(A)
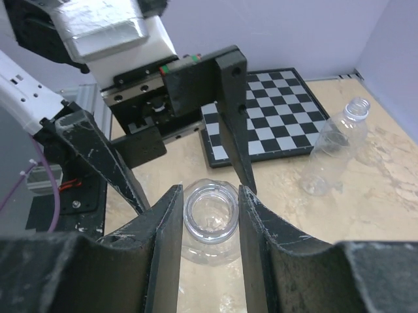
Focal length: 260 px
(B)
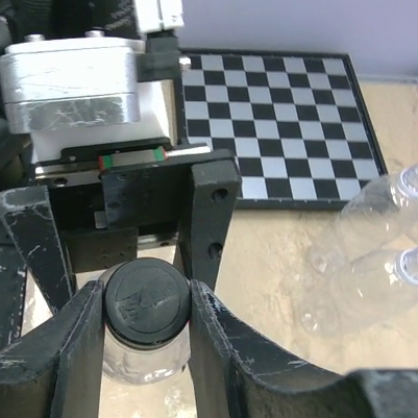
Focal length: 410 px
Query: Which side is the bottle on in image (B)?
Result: right
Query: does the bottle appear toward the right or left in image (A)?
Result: right
